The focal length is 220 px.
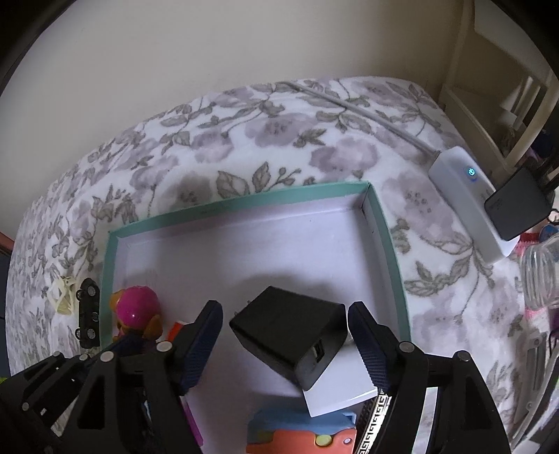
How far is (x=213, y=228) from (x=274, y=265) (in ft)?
0.20

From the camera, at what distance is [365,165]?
0.18 meters

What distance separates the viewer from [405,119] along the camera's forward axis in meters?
0.20

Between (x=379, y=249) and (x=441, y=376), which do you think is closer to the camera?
(x=441, y=376)

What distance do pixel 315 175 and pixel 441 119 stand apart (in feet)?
0.74

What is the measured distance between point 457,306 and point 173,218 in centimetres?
24.2

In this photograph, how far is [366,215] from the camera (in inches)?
6.16

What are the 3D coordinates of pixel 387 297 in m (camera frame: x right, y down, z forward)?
(0.071, 0.035, 0.132)

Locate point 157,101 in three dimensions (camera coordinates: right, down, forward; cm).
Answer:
(-21.1, -24.3, 25.3)

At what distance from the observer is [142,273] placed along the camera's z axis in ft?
0.54

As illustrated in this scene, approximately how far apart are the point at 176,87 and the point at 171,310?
12.92 inches

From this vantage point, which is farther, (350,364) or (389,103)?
(389,103)

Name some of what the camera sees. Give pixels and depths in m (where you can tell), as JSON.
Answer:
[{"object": "clear container", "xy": [538, 276]}, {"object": "black charger", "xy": [290, 331], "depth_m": 0.092}, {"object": "black adapter", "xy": [517, 206]}, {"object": "white power strip", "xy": [468, 202]}, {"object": "white block", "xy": [342, 390], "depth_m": 0.097}]

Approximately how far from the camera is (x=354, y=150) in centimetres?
18.7

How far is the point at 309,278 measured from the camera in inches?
5.86

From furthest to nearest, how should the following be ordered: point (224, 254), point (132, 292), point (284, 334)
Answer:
point (224, 254) > point (132, 292) > point (284, 334)

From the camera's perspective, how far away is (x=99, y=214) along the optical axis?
0.673 ft

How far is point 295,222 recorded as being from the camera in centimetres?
16.4
